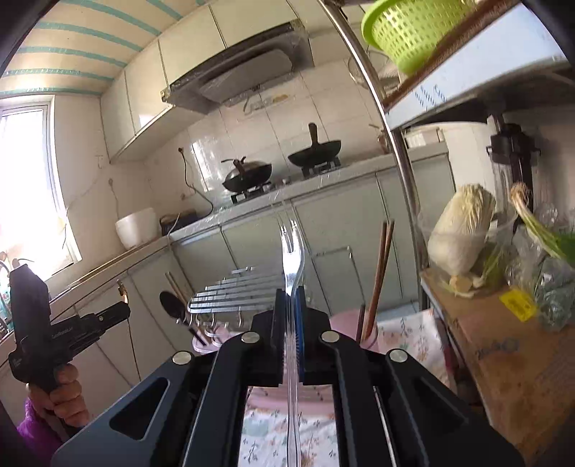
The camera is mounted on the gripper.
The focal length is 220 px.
The spot at pixel 164,172 is at a depth of 165.9 centimeters.
Given the spot at pixel 252,372 and the spot at pixel 298,153, the farther one from the lens is the spot at pixel 298,153.
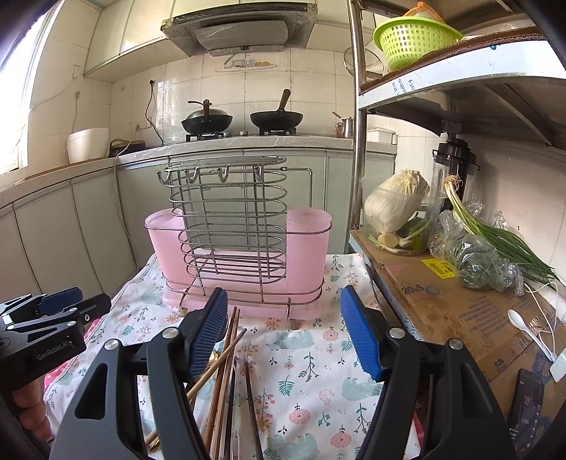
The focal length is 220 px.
The spot at pixel 375,177 is at a depth of 55.3 centimeters.
Given the spot at pixel 120,213 and the spot at pixel 452,254, the farther one from the lens is the spot at pixel 120,213.
